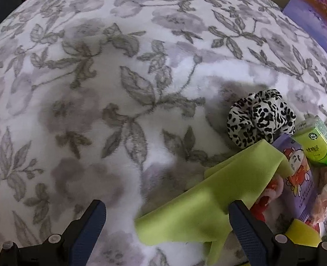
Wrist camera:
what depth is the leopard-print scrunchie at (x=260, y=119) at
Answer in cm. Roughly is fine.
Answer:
14 centimetres.
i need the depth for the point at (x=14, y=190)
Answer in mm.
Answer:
132 millimetres.
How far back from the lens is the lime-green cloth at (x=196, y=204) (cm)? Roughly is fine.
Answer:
12 centimetres.
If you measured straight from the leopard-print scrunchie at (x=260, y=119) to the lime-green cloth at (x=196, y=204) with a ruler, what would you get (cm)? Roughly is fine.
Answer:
9 centimetres.
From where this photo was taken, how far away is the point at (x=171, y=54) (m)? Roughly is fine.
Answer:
0.18 metres.
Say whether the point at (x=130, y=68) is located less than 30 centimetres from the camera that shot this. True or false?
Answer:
True.
